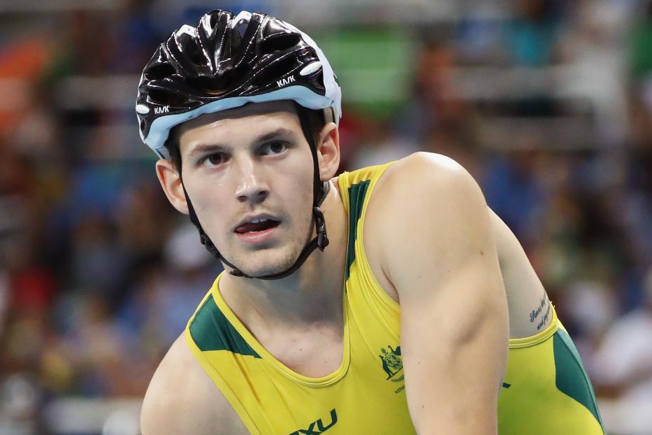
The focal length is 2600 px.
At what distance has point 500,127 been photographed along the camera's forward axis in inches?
825

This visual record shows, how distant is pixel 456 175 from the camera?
21.2ft

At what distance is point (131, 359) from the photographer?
694 inches

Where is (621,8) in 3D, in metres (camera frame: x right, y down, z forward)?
(2.37, -1.68, 20.89)

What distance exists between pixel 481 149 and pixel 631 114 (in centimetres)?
140

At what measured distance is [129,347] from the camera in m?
18.0

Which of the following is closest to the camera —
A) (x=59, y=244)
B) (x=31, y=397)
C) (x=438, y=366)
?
(x=438, y=366)

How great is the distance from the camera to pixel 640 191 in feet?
62.4

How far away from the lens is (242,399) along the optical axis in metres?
7.02

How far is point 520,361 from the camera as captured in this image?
7012mm

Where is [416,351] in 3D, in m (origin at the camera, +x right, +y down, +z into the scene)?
(0.22, 0.32, 6.22)

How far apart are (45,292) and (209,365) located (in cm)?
1340

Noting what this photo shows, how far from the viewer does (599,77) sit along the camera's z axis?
68.4 feet

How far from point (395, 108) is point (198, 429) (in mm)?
13953

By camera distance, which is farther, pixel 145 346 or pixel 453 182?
pixel 145 346

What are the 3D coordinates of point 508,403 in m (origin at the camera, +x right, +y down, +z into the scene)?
(0.49, 0.50, 7.03)

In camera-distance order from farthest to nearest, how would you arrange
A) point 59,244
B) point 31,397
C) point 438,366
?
point 59,244
point 31,397
point 438,366

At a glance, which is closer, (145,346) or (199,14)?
(145,346)

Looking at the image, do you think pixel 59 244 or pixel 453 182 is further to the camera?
pixel 59 244

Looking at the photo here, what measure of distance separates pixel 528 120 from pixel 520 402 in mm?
14112

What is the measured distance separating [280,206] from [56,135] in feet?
52.4

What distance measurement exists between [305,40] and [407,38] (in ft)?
50.8

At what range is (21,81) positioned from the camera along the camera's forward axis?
77.7ft
